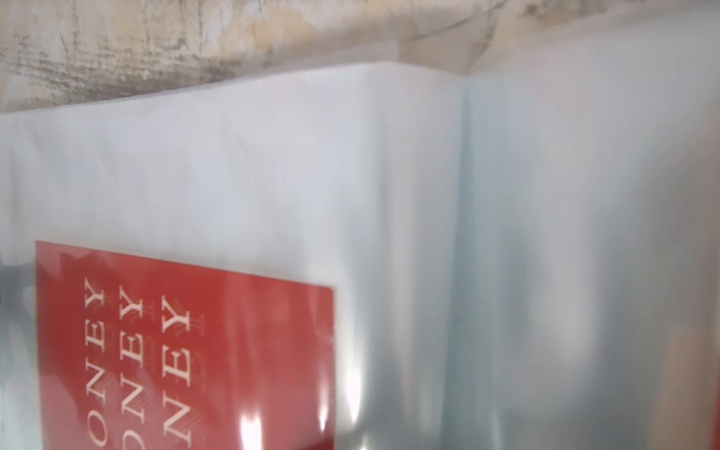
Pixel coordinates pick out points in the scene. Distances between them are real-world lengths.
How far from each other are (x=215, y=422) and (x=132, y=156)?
7.5cm

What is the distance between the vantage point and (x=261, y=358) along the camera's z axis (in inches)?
3.81

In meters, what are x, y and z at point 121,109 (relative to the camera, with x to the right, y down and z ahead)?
(-0.072, -0.032, 0.130)

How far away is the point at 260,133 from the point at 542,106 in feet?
0.20

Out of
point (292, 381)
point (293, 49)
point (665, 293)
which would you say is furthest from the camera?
point (293, 49)

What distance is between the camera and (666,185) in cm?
7.5

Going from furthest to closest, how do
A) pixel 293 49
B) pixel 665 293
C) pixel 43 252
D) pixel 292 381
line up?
pixel 43 252 → pixel 293 49 → pixel 292 381 → pixel 665 293

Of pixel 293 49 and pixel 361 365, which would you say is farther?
pixel 293 49

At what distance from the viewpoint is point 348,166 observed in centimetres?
8.7

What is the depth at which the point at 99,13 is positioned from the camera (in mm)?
152

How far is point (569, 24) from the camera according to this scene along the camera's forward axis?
0.275 feet

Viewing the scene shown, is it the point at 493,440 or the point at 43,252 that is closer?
the point at 493,440

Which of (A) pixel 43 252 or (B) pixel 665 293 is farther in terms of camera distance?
(A) pixel 43 252

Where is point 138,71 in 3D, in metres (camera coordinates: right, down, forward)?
(-0.073, -0.046, 0.143)

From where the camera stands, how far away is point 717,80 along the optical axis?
73mm

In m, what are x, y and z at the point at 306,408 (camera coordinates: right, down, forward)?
(-0.012, 0.038, 0.090)

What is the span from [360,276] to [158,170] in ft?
0.23

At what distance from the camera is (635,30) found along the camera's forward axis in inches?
3.09

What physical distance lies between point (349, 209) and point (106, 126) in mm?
93

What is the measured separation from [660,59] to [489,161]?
32 mm

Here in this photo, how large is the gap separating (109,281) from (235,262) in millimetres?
53

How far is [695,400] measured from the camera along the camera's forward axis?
68mm

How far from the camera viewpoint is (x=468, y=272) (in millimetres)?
87
